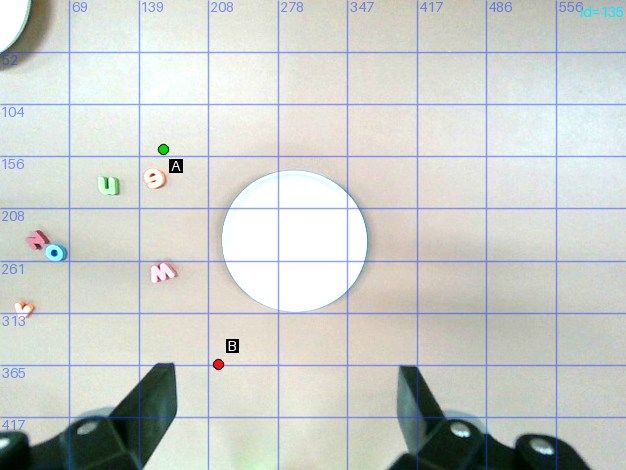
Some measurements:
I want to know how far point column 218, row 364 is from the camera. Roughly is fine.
Point column 218, row 364 lies at roughly 0.60 m from the camera.
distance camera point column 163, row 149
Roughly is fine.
Along the camera's viewing axis, point column 163, row 149 is 0.52 m out.
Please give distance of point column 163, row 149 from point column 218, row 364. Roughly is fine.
Measured point to point, point column 163, row 149 and point column 218, row 364 are 0.34 m apart.
